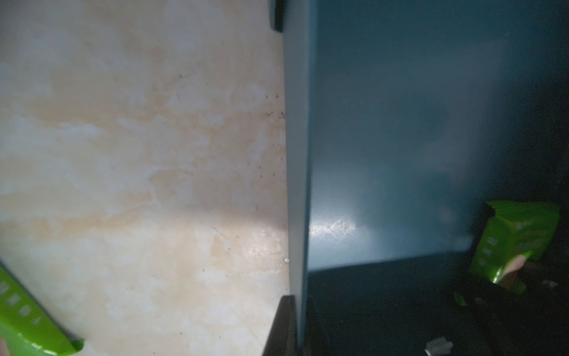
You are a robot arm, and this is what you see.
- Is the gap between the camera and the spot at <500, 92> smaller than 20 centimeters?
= Yes.
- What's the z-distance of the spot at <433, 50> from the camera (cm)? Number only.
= 9.4
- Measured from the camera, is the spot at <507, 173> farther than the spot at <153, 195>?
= Yes.
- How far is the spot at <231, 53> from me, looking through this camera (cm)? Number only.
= 8.6
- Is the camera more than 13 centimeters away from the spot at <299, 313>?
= No.
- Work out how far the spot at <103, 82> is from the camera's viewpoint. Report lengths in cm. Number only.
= 8.3
